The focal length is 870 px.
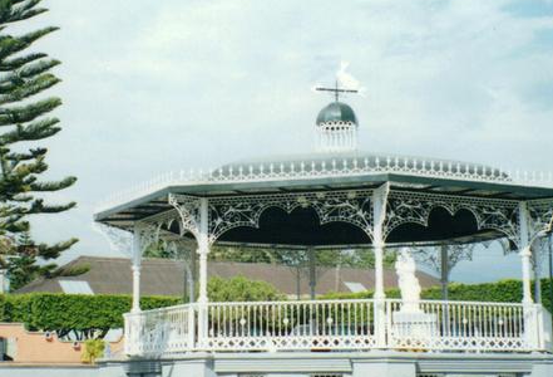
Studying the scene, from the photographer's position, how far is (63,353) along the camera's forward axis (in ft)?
94.6

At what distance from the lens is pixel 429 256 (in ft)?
54.9

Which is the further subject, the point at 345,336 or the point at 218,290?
the point at 218,290

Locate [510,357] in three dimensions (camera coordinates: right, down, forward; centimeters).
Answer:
(345, 249, 1275)

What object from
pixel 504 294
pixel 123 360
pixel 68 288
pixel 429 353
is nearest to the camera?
pixel 429 353

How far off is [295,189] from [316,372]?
2.69 metres

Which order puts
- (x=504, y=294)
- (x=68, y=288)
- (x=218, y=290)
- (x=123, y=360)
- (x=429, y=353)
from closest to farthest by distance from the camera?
(x=429, y=353) → (x=123, y=360) → (x=504, y=294) → (x=218, y=290) → (x=68, y=288)

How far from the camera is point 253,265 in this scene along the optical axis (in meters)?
46.1

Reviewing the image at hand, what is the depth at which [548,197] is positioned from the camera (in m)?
13.7

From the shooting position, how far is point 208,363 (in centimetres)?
1265

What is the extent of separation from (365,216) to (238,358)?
2.81 meters

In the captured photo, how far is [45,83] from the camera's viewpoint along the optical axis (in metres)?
14.1

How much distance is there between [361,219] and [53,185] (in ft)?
18.2

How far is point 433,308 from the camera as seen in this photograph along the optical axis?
14.8 metres

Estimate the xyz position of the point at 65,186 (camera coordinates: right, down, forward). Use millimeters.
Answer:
(-3704, -32, 15205)

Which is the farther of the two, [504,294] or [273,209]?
[504,294]

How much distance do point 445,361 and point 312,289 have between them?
15.0ft

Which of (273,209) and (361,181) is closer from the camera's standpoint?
(361,181)

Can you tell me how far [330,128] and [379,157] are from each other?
2015 mm

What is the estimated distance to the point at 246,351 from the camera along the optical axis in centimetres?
1271

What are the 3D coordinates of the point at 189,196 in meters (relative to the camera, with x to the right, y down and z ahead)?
(-1.32, 0.13, 13.19)

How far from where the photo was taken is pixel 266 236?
17.3 meters

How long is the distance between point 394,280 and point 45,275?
2652 centimetres
